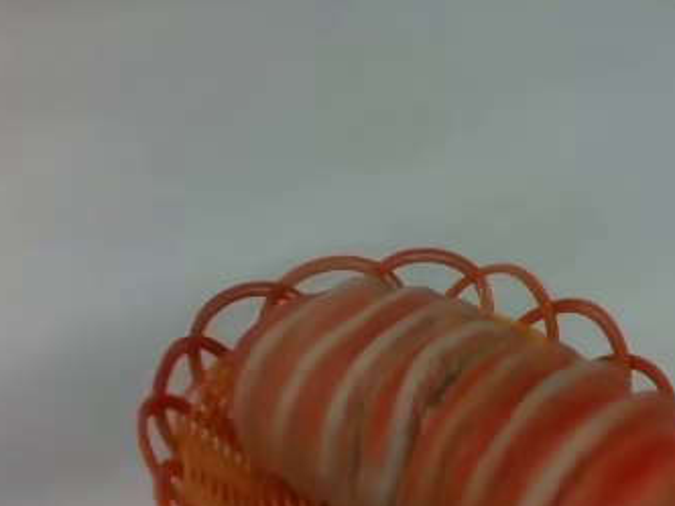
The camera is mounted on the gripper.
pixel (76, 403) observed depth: 15.9 inches.
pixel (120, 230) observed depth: 19.7 inches.
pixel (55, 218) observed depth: 20.2 inches.
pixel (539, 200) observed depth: 18.9 inches.
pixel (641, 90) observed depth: 21.9 inches.
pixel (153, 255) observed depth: 18.9 inches.
